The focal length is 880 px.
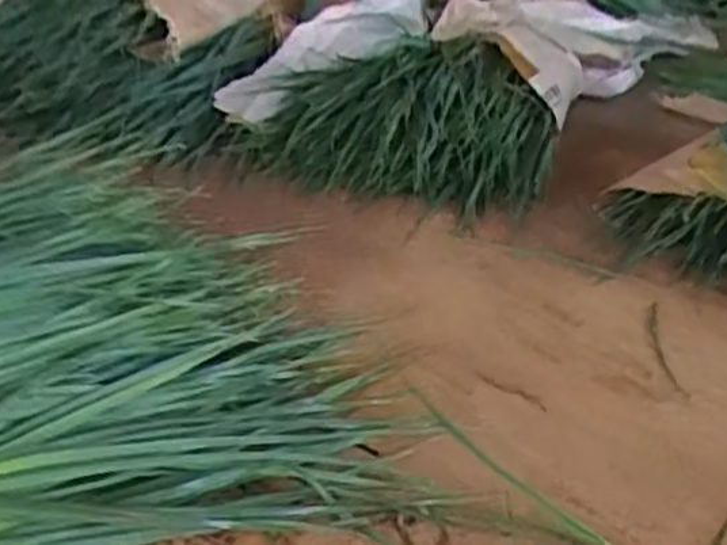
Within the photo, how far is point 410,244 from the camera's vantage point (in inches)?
50.01

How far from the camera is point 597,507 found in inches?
31.40

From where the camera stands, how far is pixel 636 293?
3.816ft

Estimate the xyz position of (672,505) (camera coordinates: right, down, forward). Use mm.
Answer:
(285, 215, 799)

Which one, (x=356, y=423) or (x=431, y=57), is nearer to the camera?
(x=356, y=423)

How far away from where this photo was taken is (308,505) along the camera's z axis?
2.575ft

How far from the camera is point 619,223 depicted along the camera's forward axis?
4.230ft

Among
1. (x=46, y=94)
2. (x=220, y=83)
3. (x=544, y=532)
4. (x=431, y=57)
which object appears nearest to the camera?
(x=544, y=532)

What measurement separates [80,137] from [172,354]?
46.0 cm

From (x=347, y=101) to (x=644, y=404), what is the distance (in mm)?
760

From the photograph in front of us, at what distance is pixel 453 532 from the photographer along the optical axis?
76.8 centimetres

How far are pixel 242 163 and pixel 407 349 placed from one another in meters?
0.646

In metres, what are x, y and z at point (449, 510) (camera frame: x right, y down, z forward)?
(0.078, 0.215, 0.788)

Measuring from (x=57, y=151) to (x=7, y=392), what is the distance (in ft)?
1.438

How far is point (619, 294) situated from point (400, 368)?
1.193 feet

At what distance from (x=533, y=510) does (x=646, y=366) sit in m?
0.293

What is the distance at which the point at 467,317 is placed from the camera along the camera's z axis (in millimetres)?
1101

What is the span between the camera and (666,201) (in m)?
1.257

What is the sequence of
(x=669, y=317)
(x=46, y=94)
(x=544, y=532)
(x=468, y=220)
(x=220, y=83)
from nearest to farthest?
(x=544, y=532)
(x=669, y=317)
(x=468, y=220)
(x=220, y=83)
(x=46, y=94)

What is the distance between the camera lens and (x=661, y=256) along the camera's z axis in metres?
1.214

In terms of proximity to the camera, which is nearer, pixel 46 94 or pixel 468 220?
pixel 468 220

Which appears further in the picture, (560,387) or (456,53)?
(456,53)

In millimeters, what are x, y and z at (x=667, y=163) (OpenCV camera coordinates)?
(475, -170, 1349)
